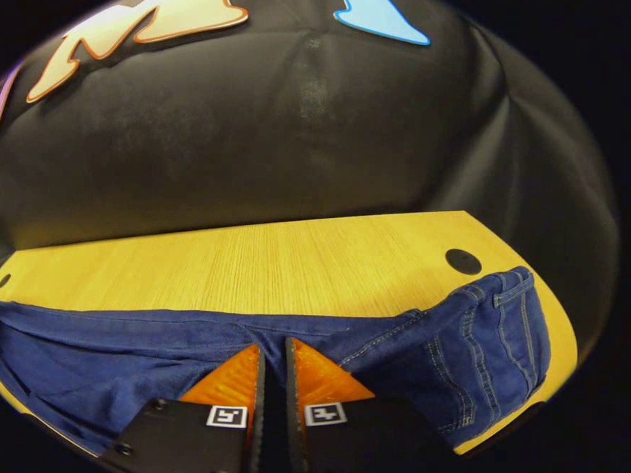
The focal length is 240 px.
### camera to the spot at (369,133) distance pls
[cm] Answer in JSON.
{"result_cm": 30.1}

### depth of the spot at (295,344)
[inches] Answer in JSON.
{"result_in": 5.2}

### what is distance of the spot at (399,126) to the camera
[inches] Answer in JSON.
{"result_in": 11.9}

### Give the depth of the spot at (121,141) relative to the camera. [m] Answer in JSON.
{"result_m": 0.198}

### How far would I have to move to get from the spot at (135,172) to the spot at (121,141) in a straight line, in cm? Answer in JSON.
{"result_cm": 5.9}

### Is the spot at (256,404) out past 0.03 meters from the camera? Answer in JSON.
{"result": true}

